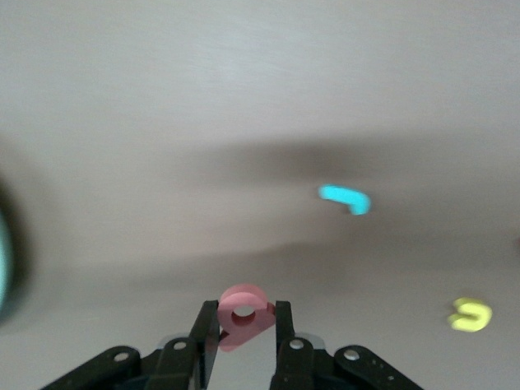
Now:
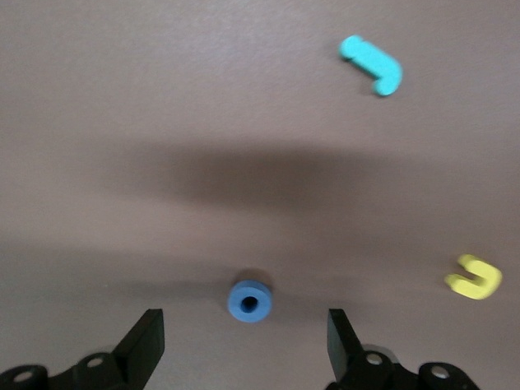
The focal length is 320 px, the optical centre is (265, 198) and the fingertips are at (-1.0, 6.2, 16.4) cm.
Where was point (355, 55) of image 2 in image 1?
[332, 197]
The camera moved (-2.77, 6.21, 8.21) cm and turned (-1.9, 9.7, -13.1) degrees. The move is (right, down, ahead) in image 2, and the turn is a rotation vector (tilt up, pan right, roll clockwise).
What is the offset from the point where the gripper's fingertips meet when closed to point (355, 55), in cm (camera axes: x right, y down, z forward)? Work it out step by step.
Same point in image 1: (332, 197)
Lens distortion: small
With the camera's turn undone = (332, 197) rotated by (1.9, -9.7, 13.1) degrees = (277, 195)
Parallax in y = 195 − 55 = 140 px
Pixels from centre = 195 − 198 = -3 px
Depth = (focal length × move down − pixels from centre × move ahead) / parallax = (320 × 6.21 − (-3) × 8.21) / 140 = (1987.2 − (-24.63)) / 140 = 2011.83 / 140 = 14.4 cm
Right of the camera = (x − centre x) × depth / focal length = (355 − 265) × 14.4 / 320 = 4.0 cm
Down from the camera = (y − centre y) × depth / focal length = (55 − 198) × 14.4 / 320 = -6.4 cm
From the fingertips = (right, down, depth) − fingertips = (4.0, -6.4, 14.4) − (-1.0, 6.2, 16.4) = (5.0, -12.6, -2.0) cm
Is that point where the fingertips would close? no
